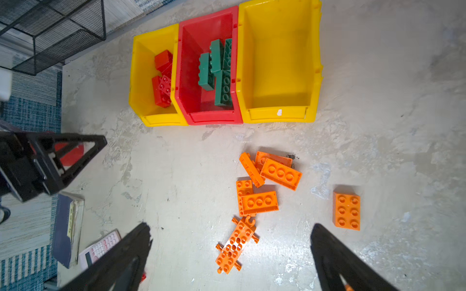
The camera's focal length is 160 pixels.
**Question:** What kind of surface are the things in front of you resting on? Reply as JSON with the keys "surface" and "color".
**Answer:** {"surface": "flat tabletop", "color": "light grey"}

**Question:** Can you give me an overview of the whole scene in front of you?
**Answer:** I'm looking down at a light grey surface with several orange toy bricks lying loose on it. Beyond them is a row of three bins: a yellow one with red bricks, a red one with green bricks, and an empty yellow one. Dark gripper fingers show at the bottom edge, and there is a black gripper-like object at the left and a dark mesh object at the upper left.

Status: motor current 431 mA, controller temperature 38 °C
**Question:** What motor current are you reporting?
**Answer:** 431 mA

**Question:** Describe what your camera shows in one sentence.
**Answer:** Orange toy bricks are scattered on a pale grey surface in front of yellow and red bins, two of which hold red and green bricks.

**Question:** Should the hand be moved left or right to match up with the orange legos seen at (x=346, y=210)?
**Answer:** right

